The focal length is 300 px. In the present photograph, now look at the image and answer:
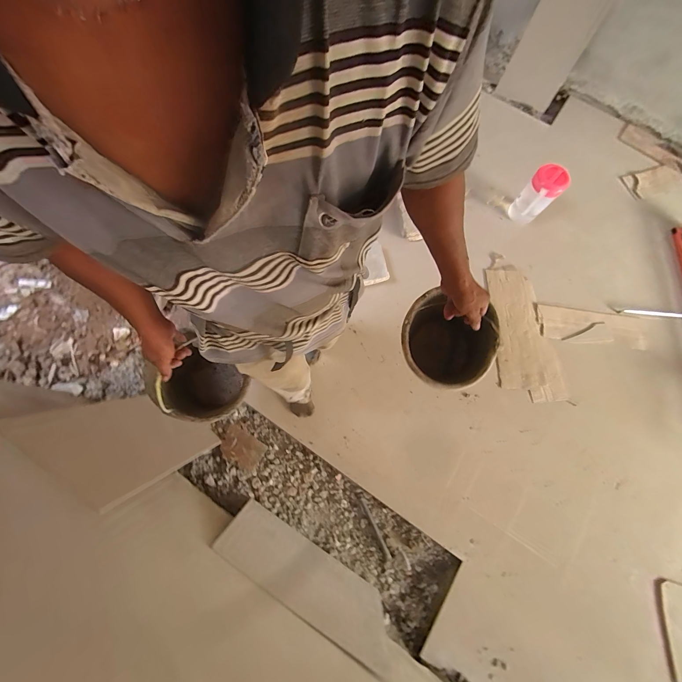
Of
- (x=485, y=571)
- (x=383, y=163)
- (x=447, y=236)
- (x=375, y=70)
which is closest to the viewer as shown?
(x=375, y=70)

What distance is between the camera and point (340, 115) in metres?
0.19

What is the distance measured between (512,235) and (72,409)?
2.11 metres

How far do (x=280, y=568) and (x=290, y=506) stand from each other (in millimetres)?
240

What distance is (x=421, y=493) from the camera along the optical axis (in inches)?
46.43

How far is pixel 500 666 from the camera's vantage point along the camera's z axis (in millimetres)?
1028

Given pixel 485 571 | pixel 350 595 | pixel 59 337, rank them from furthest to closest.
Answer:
pixel 59 337
pixel 485 571
pixel 350 595

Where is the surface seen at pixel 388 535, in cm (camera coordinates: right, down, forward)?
(18.2, 74.7, 114.7)

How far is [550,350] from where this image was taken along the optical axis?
54.90 inches

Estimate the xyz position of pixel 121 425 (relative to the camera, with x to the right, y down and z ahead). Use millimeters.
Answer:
(-875, 338, 1189)

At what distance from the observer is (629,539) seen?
3.803 feet

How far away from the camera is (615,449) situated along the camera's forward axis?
4.183 feet

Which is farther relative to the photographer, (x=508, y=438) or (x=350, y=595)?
(x=508, y=438)

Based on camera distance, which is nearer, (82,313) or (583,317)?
(82,313)

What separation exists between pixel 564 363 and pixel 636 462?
0.47 m

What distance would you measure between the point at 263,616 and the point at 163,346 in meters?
0.70

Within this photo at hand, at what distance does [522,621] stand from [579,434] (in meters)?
0.75

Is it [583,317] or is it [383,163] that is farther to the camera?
[583,317]

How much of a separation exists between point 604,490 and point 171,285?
5.506 feet

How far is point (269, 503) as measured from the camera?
1.16 meters

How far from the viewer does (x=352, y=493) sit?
119.0 cm

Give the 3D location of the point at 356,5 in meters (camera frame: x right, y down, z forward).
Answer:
(0.008, -0.177, 0.157)

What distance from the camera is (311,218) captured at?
24.8 centimetres
